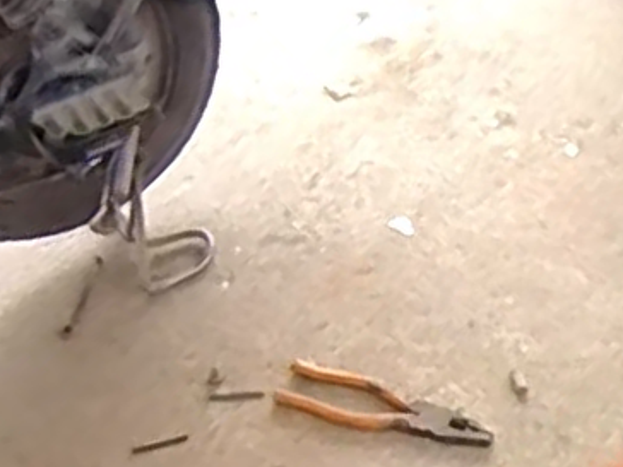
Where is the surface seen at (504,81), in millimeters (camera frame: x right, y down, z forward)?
(221, -175, 1132)

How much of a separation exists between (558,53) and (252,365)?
0.540 metres

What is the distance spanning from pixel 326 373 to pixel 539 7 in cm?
58.7

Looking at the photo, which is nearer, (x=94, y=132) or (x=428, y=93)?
(x=94, y=132)

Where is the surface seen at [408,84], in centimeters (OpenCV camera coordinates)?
(11.1, -17.1, 113.8)

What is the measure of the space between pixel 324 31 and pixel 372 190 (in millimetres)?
288

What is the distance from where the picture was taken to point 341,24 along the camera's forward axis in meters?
1.230

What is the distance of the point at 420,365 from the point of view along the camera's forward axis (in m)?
0.875

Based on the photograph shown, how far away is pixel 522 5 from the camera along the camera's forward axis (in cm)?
121.6

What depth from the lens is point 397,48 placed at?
1192 millimetres

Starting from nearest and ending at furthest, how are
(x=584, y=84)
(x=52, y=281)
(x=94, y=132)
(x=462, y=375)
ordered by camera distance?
(x=94, y=132)
(x=462, y=375)
(x=52, y=281)
(x=584, y=84)

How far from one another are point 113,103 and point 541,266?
41.9cm

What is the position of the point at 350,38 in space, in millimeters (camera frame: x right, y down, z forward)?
(47, -237, 1208)

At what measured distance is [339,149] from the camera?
106.9cm

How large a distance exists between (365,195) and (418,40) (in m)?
0.274

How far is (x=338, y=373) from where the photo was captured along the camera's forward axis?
0.872m

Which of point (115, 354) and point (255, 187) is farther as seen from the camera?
point (255, 187)

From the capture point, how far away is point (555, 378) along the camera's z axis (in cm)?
85.2

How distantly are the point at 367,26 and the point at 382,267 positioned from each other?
1.307ft

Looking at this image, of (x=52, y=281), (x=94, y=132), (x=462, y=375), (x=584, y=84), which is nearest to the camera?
(x=94, y=132)

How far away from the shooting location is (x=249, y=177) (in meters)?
1.053

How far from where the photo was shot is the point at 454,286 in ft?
3.029
